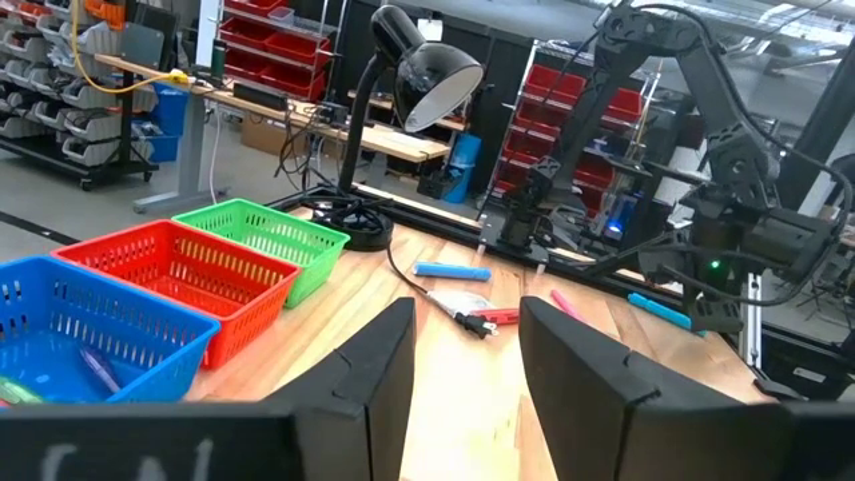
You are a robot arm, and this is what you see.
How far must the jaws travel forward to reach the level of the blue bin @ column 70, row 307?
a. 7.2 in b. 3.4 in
a
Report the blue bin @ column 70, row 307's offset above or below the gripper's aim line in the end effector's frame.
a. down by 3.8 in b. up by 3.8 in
a
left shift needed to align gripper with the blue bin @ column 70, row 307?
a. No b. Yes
b
